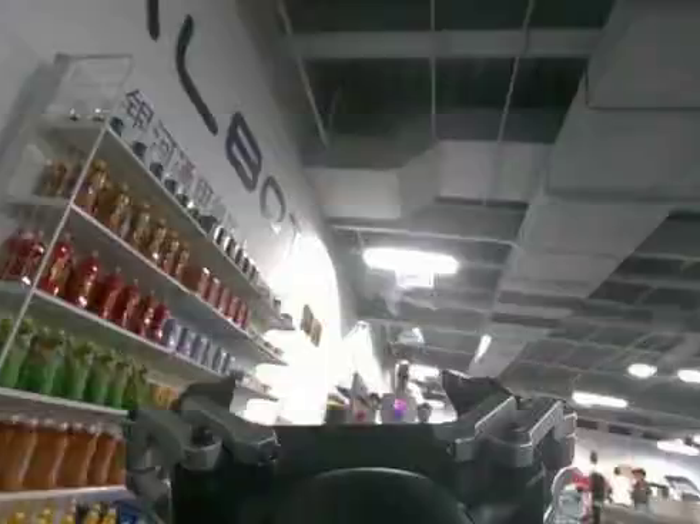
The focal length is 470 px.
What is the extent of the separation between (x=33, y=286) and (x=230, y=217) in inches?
83.00

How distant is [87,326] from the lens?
178.5cm

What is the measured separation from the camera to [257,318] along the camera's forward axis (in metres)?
3.929

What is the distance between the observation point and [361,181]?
518.5cm

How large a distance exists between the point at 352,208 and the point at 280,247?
4.692ft

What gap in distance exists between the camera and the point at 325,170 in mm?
5087

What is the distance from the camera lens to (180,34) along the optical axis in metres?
2.671

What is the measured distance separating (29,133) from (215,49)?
1.684 metres

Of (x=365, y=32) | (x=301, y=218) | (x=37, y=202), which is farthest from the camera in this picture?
(x=301, y=218)

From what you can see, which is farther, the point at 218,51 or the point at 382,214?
the point at 382,214

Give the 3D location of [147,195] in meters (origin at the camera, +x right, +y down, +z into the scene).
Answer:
(-0.935, -0.305, 2.123)

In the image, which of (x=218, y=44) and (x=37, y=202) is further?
(x=218, y=44)

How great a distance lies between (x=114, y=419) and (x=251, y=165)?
2278 mm

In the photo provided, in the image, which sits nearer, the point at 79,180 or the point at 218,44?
the point at 79,180

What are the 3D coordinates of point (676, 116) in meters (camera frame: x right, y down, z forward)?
(2.297, -1.029, 3.474)

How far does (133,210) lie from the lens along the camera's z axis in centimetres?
201.4

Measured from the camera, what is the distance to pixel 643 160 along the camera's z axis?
12.990ft

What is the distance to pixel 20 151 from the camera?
1.658 metres

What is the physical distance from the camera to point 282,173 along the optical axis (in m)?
4.518

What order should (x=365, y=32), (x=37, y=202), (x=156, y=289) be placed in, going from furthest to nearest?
(x=365, y=32), (x=156, y=289), (x=37, y=202)

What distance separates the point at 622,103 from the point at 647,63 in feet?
1.183

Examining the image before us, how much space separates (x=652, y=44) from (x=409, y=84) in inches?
88.82

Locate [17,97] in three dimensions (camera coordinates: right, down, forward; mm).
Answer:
(-1270, -629, 1722)
